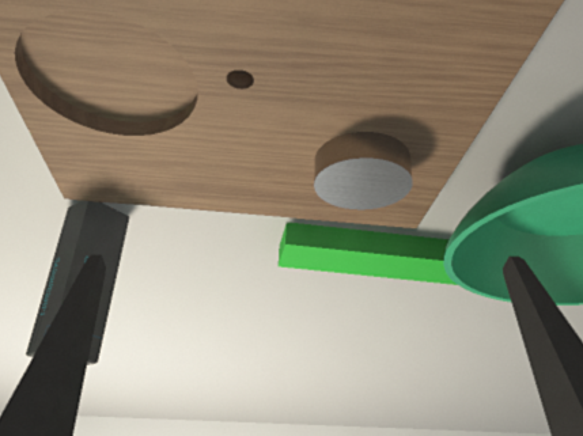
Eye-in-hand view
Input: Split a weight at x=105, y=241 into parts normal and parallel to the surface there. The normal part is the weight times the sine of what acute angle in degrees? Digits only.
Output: 0
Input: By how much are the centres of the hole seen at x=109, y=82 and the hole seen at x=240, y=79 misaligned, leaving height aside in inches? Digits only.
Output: 1.6
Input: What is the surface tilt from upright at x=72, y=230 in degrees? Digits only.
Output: 1
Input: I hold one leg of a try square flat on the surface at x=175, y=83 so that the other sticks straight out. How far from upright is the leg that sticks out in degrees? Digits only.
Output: 0
